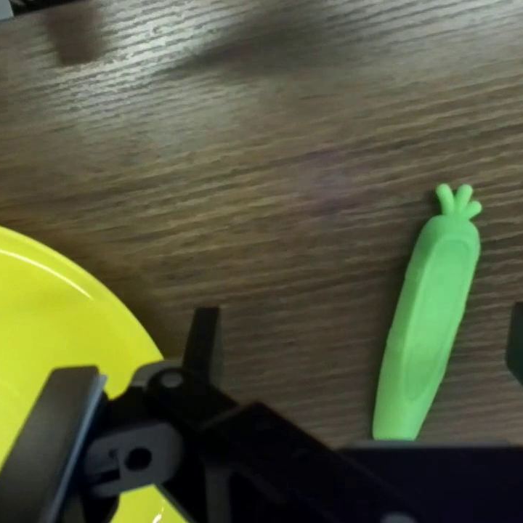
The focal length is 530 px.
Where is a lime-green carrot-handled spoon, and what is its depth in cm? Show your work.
Position in the image: (441, 266)
Edges: (397, 305), (460, 322)
Size in pixels = sqrt((460 - 397)^2 + (322 - 305)^2) = 65 px
Actual size ≈ 2.2 cm
Depth = focal length * actual size / size in pixels = 530 * 2.2 / 65 = 17.9 cm
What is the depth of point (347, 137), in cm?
18.1
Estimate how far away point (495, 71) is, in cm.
17.3
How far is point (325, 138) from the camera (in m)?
0.181
